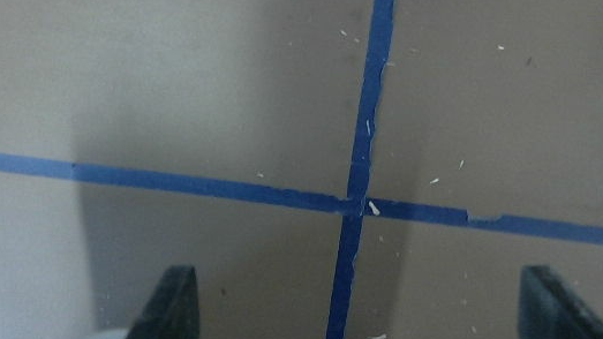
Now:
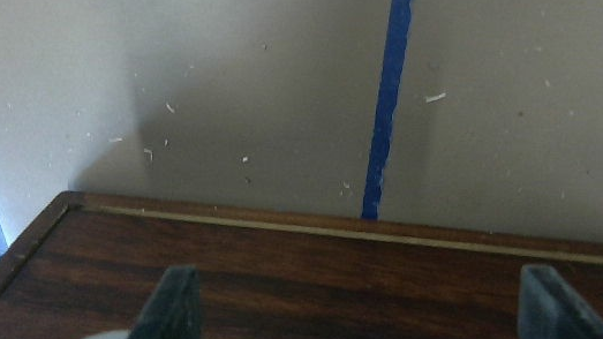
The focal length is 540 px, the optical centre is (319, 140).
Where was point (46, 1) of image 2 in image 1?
[25, 246]
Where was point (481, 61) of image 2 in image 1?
[415, 310]
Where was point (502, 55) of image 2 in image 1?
[433, 306]
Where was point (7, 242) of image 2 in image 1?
out of view
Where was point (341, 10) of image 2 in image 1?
[293, 266]
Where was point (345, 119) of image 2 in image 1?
out of view
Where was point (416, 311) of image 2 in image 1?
out of view
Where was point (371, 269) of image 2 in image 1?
out of view
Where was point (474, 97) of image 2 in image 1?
out of view
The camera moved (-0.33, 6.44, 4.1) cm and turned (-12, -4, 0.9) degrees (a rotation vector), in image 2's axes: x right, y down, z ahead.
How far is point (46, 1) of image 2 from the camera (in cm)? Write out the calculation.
Match in image 1: (25, 246)
Lens distortion: small
Without the rotation = (25, 246) rotated by (12, 4, -0.9) degrees = (78, 134)
Parallax in y = 134 - 1 = 133 px
Pixels from centre = 134 - 140 = -6 px
Depth = (focal length * move down - pixels from centre * move ahead) / parallax = (540 * 6.44 - (-6) * 4.1) / 133 = (3477.6 - (-24.6)) / 133 = 3502.2 / 133 = 26.3 cm
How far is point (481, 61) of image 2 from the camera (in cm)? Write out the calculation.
Match in image 1: (415, 310)
Lens distortion: small
Without the rotation = (415, 310) rotated by (12, 4, -0.9) degrees = (451, 192)
Parallax in y = 192 - 61 = 131 px
Pixels from centre = 192 - 140 = 52 px
Depth = (focal length * move down - pixels from centre * move ahead) / parallax = (540 * 6.44 - 52 * 4.1) / 131 = (3477.6 - 213.2) / 131 = 3264.4 / 131 = 24.9 cm
